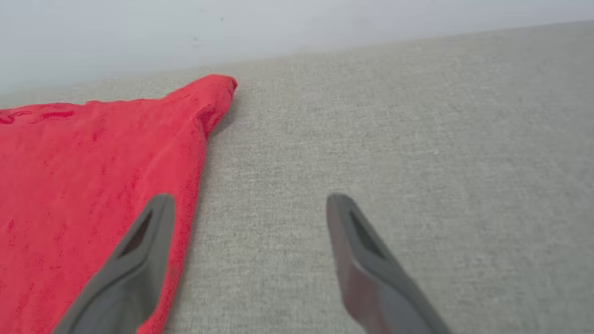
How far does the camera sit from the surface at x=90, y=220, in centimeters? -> 20.2 centimeters, roughly.
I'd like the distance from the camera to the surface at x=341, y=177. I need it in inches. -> That's 8.4 inches.
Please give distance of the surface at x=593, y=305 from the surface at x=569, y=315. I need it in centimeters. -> 1.1 centimeters
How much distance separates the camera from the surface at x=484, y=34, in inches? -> Roughly 12.8 inches.
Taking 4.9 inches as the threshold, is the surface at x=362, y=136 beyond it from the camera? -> yes
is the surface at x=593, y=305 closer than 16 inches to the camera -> yes
